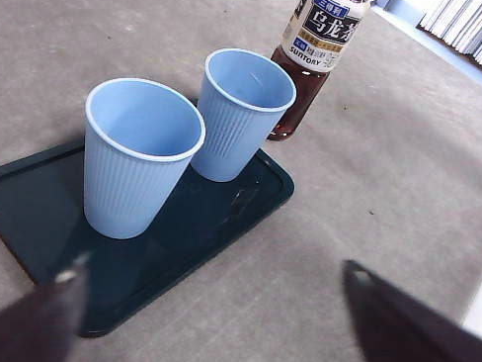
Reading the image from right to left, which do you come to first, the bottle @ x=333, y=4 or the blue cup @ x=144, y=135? the bottle
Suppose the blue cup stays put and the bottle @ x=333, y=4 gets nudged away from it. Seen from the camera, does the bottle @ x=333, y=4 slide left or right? right
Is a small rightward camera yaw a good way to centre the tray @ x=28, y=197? no
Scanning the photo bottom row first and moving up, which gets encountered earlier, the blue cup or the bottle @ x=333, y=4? the blue cup
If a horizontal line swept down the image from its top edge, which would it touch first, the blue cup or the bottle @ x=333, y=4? the bottle
